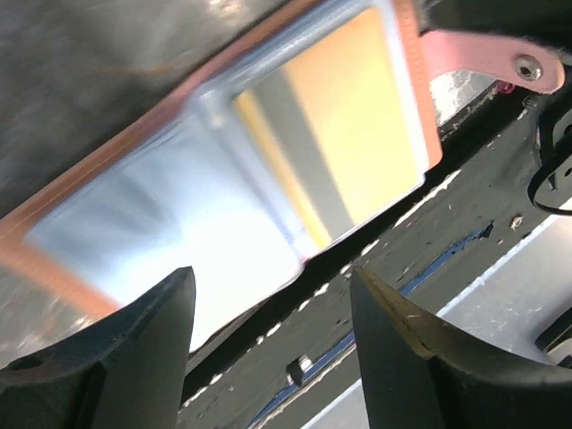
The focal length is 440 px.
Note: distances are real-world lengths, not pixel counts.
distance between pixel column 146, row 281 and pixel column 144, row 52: 8.4 cm
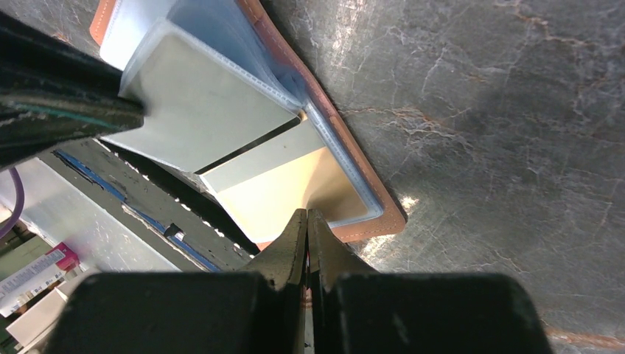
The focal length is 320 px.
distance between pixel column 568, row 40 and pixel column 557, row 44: 0.2 cm
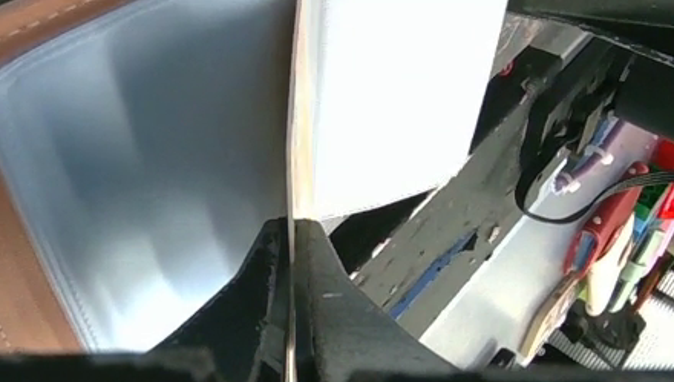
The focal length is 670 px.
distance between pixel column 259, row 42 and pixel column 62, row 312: 6.8 cm
